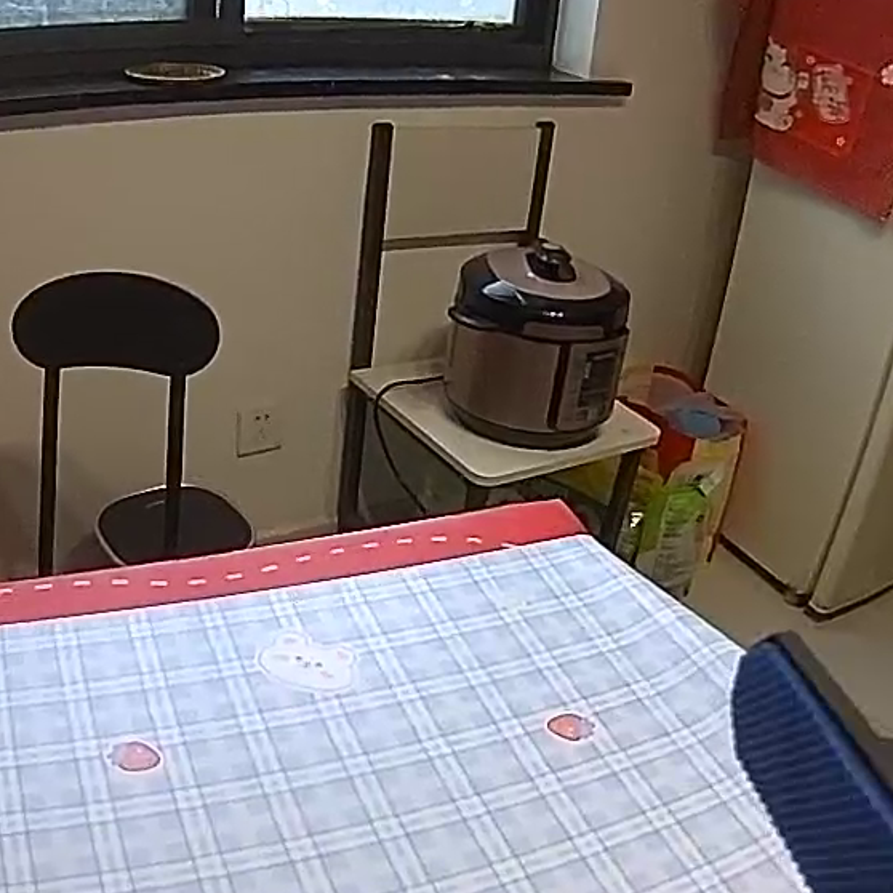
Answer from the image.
Prompt: Dragging the cream refrigerator to the left in the image: toward the centre or away from the centre?
Options: away from the centre | toward the centre
Response: toward the centre

Prompt: If a tool must reach the cream refrigerator from the side not facing the brown pressure cooker, is that left or right, from the camera's view?
Options: right | left
Response: right

